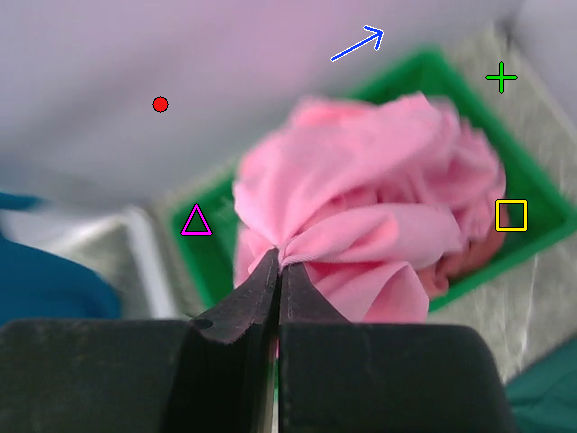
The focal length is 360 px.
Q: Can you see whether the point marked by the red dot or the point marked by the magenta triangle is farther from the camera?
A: point marked by the magenta triangle
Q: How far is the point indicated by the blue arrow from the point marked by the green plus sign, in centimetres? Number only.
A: 16.6
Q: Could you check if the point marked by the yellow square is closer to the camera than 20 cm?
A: no
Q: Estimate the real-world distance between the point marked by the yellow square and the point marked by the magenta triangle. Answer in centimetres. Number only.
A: 37.0
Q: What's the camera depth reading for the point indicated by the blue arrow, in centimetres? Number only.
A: 38.2
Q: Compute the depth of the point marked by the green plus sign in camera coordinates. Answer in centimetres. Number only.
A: 42.5
